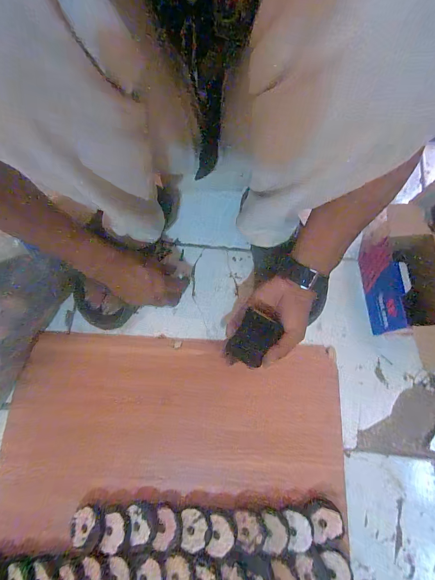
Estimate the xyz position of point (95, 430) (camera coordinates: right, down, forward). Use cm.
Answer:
(-18.3, 21.2, 43.1)

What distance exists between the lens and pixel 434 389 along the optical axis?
0.449 metres

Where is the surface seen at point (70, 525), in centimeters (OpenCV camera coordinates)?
(-19.4, 31.0, 37.8)

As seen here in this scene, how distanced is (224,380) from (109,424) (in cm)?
18.4

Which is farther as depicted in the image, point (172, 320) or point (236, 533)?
point (172, 320)

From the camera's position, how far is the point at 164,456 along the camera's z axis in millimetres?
408

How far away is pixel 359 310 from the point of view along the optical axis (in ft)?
1.584

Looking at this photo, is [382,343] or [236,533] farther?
[382,343]

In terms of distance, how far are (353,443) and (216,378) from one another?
22.5 centimetres

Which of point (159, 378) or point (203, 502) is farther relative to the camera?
point (159, 378)

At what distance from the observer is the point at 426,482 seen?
16.37 inches

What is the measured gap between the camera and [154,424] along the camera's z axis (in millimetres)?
427

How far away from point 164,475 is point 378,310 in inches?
15.81

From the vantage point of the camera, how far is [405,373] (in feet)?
1.482

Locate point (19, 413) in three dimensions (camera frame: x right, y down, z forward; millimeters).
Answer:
(-300, 187, 435)

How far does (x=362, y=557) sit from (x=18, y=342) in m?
0.557

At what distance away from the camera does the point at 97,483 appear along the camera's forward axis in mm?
399

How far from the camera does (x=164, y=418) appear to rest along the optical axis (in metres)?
0.430

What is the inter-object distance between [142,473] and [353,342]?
0.374m

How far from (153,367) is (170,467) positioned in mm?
143

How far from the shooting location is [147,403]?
0.441 metres
